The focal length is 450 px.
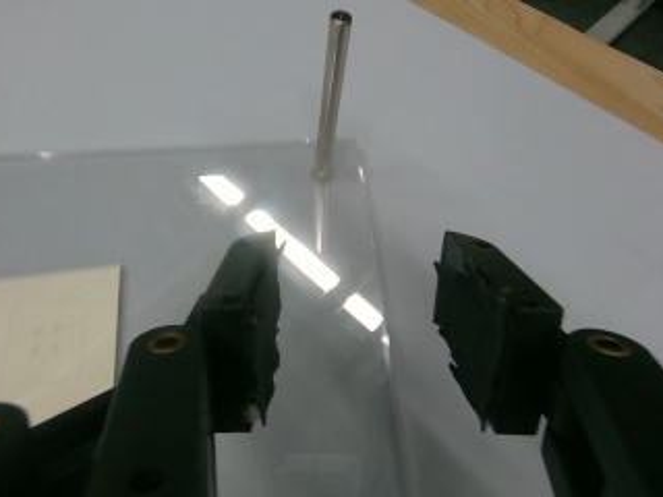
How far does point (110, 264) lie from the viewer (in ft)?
0.51

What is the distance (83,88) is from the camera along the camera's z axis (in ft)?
0.65

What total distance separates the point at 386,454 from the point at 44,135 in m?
0.18

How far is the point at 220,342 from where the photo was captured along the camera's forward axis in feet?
0.24

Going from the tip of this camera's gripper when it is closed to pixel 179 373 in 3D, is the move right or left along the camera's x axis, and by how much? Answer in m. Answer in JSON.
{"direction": "left", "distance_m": 0.026}

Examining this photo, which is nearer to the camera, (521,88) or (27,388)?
(27,388)

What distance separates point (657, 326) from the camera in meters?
0.16

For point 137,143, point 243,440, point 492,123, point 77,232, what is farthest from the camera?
point 492,123

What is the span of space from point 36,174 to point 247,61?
0.10 metres

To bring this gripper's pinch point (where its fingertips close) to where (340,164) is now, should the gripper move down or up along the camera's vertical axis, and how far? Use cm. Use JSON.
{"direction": "up", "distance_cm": 4.1}

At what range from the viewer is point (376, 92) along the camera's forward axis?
8.24 inches

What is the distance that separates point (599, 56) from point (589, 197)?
0.404 ft

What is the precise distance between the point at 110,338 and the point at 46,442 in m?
0.09

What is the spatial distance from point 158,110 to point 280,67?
0.199 ft

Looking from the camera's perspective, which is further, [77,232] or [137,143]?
[137,143]

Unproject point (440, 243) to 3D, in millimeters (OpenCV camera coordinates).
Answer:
(41, -2, 172)

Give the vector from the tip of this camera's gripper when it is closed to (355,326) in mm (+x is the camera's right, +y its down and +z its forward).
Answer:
(3, 20, 40)

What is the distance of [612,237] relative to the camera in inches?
7.06

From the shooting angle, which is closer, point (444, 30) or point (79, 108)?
point (79, 108)

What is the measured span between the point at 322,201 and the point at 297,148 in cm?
2.9

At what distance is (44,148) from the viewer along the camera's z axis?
0.18 metres

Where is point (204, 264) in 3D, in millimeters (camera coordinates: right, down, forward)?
(-46, 6, 159)

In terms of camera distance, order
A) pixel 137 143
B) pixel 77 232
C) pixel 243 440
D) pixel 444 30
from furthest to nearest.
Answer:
pixel 444 30 → pixel 137 143 → pixel 77 232 → pixel 243 440

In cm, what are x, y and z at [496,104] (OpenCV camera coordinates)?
(7.6, -6.7, 21.1)

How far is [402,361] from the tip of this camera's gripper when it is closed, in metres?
0.05

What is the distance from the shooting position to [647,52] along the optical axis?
4.140 feet

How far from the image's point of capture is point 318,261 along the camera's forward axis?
0.16m
